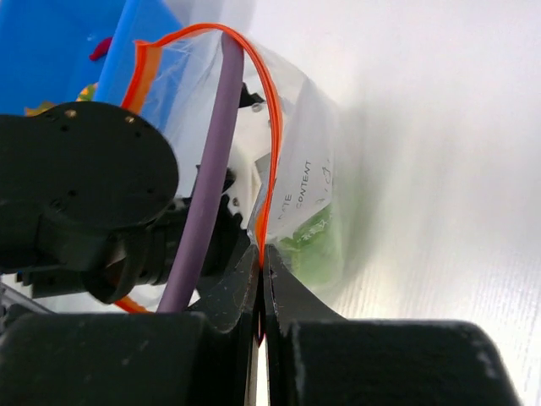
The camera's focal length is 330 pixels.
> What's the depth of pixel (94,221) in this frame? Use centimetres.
12.0 cm
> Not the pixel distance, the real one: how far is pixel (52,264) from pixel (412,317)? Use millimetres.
291 mm
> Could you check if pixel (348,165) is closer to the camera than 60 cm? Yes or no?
yes
